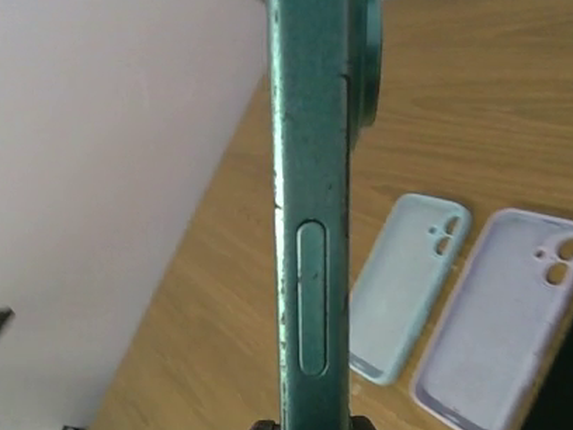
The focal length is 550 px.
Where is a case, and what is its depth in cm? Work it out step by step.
Location: (396, 288)
Edge pixels: (358, 373), (438, 198)
Span in pixels = sqrt((438 - 358)^2 + (373 - 198)^2) = 192 px
Real span ≈ 15.4 cm
Distance = focal length * real span / span in pixels = 550 * 15.4 / 192 = 44.1 cm
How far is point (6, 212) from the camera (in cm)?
70.9
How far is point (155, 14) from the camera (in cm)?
74.0
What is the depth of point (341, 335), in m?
0.065
